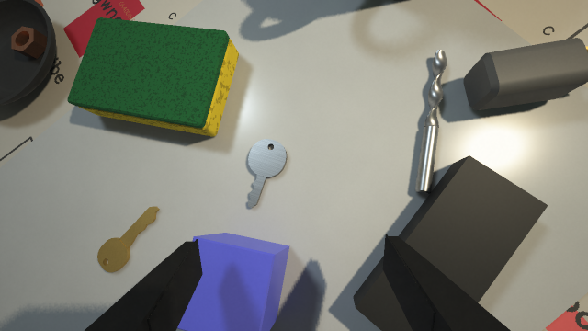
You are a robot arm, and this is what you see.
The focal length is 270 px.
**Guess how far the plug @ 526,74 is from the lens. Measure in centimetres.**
13.1 centimetres

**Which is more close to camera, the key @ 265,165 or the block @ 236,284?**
The block

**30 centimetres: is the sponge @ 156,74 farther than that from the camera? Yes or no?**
No

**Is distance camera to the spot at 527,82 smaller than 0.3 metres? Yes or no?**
Yes

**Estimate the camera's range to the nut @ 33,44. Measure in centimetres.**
20.5 centimetres

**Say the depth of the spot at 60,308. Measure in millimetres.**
175 millimetres

